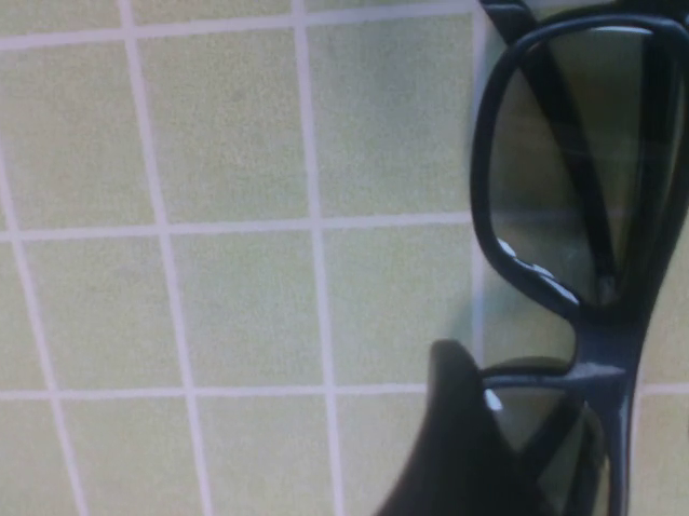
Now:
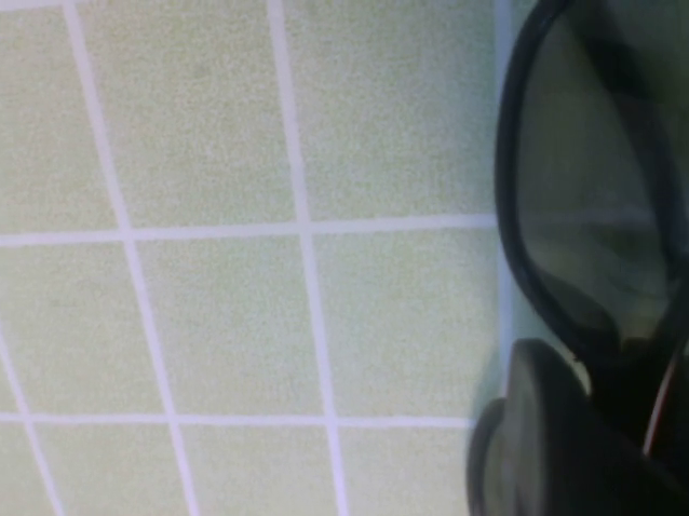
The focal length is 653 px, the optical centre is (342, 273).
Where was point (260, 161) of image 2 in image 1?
[282, 168]
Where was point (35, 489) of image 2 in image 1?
[56, 463]
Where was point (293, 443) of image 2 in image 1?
[296, 410]
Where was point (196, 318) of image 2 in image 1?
[218, 302]
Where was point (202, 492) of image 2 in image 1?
[213, 459]
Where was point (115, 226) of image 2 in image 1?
[153, 222]
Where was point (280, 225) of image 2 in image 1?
[295, 221]
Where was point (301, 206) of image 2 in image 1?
[314, 206]
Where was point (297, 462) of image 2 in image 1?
[299, 427]
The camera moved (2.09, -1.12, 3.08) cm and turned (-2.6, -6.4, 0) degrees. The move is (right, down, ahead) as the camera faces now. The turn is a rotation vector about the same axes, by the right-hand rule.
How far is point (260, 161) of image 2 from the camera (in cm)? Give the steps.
Same point in image 1: (282, 168)
Lens distortion: small
With the camera's turn undone = (282, 168) rotated by (2.6, 6.4, 0) degrees = (355, 138)
Shift in x = 355 − 260 = 95 px
Pixels from centre = 355 − 342 = 13 px
Depth = (focal length × move right − pixels from centre × move ahead) ÷ shift = (653 × 2.09 − 13 × 3.08) ÷ 95 = (1364.77 − 40.04) ÷ 95 = 1324.73 ÷ 95 = 13.9 cm
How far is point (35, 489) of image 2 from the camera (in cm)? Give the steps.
Same point in image 1: (56, 463)
Lens distortion: small
With the camera's turn undone = (56, 463) rotated by (2.6, 6.4, 0) degrees = (142, 424)
Shift in x = 142 − 35 = 107 px
Pixels from centre = 142 − 342 = -200 px
Depth = (focal length × move right − pixels from centre × move ahead) ÷ shift = (653 × 2.09 − (-200) × 3.08) ÷ 107 = (1364.77 − (-616)) ÷ 107 = 1980.77 ÷ 107 = 18.5 cm
